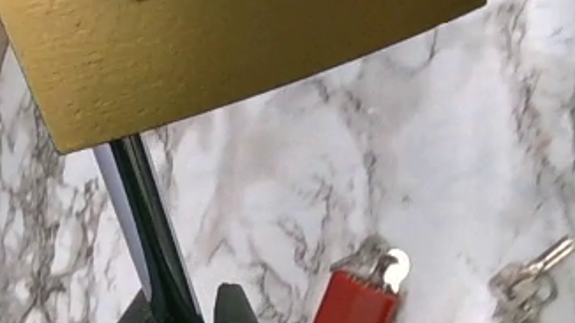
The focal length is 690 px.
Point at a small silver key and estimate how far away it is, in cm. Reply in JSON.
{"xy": [522, 286], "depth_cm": 31.3}
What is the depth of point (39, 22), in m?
0.085
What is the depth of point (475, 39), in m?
0.334
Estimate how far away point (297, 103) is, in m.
0.378
